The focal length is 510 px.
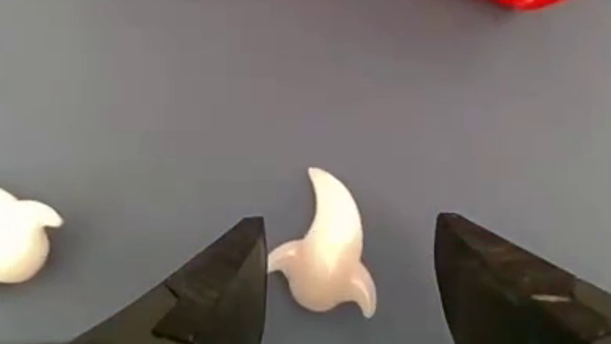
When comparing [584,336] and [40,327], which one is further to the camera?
[40,327]

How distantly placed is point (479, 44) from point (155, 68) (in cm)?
8.5

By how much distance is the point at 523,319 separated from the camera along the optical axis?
73 mm

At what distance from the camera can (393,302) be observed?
125mm

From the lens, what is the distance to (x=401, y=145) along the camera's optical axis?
0.130m

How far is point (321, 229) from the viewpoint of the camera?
119 millimetres

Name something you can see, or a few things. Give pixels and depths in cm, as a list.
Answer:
- white curved trinket (326, 253): 11.7 cm

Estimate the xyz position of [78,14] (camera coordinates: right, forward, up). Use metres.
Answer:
(-0.055, 0.122, 0.038)

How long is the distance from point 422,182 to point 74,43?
0.299 feet

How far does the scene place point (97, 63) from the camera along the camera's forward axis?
0.399 ft

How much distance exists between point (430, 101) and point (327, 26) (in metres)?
0.033

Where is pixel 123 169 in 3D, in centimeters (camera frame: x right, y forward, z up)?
(-4.2, 11.9, 0.1)

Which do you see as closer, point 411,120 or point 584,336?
point 584,336

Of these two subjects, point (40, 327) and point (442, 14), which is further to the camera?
point (442, 14)

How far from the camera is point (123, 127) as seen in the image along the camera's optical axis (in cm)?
12.1

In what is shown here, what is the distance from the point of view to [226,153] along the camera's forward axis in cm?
12.3

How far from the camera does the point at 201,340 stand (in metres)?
0.061

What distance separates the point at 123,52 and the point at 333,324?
8.2cm
